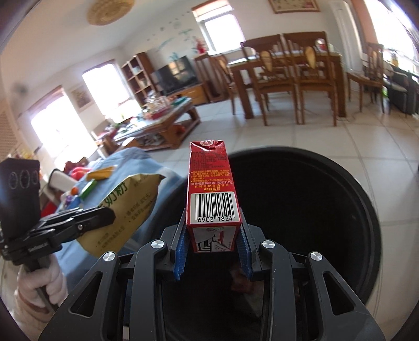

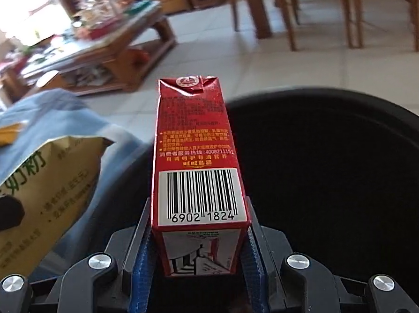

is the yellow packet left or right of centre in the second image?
left
